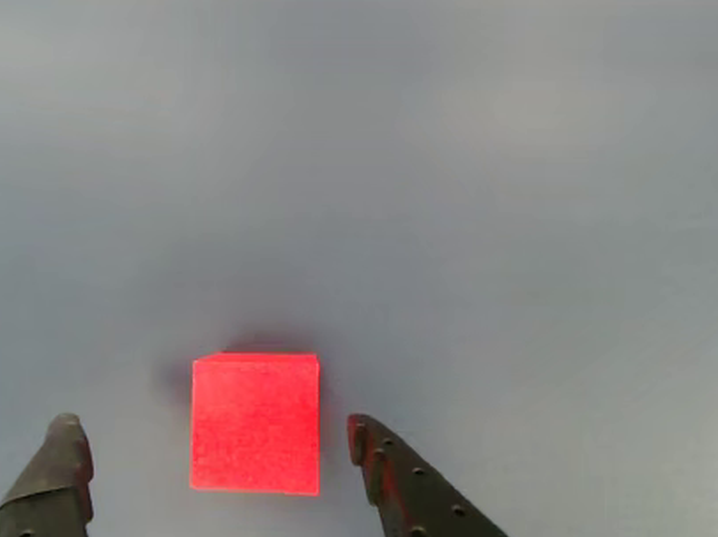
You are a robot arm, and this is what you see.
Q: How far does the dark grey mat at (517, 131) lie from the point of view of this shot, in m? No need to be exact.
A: 0.18 meters.
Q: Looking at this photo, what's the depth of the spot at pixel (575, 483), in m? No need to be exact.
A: 0.17 meters.
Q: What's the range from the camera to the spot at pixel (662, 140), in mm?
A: 184 millimeters.
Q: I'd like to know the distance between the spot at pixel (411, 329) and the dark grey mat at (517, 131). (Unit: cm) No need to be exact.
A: 8 centimeters.
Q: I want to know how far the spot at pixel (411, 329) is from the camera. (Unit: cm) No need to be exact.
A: 17 centimeters.
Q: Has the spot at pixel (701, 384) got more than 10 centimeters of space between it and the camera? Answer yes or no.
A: Yes.
